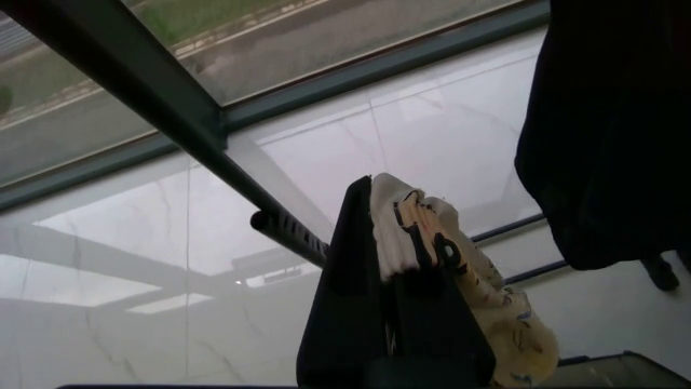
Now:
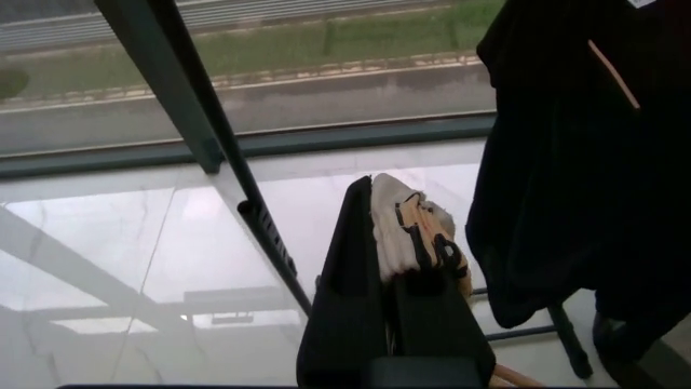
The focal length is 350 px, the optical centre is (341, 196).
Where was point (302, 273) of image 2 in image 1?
hidden
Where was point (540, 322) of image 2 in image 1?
hidden
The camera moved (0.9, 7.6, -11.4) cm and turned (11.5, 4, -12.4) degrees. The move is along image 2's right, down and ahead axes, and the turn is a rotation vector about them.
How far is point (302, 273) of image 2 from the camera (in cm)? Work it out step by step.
Match in image 1: hidden, so can't triangulate
Estimated depth ≈ 96.4 cm
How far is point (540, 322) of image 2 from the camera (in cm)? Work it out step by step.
Match in image 1: hidden, so can't triangulate
Estimated depth ≈ 100.9 cm
